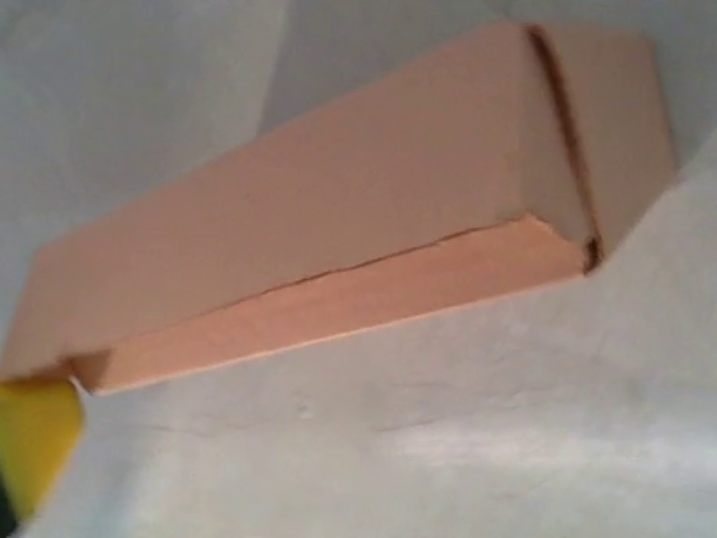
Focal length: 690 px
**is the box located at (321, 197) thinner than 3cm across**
no

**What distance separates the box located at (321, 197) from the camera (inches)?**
5.0in

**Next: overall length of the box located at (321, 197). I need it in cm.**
18.1cm

